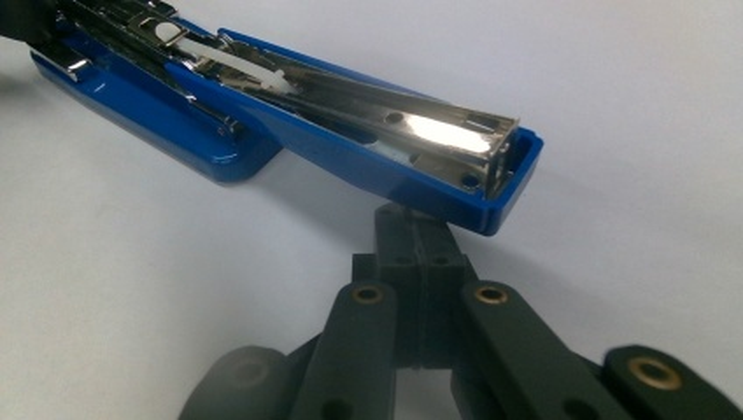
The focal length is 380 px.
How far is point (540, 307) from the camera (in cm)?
10.6
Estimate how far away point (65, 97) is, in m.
0.163
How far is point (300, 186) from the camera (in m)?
0.132
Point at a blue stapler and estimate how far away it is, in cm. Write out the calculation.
Location: (225, 98)
Edge pixels: (237, 180), (281, 47)
Size in the image = sqrt((281 - 237)^2 + (180 - 47)^2) = 140 px
Real size: about 4.6 cm
Distance = focal length * real size / size in the image = 380 * 4.6 / 140 = 12.5 cm
